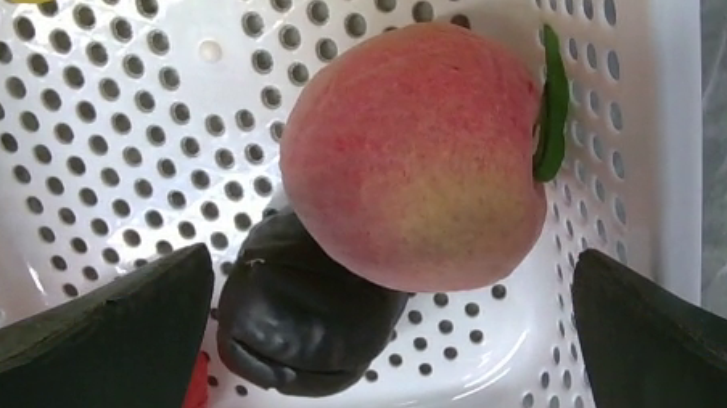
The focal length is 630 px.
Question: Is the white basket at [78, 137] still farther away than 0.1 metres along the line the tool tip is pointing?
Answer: No.

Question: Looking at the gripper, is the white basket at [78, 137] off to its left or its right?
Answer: Confirmed: left.

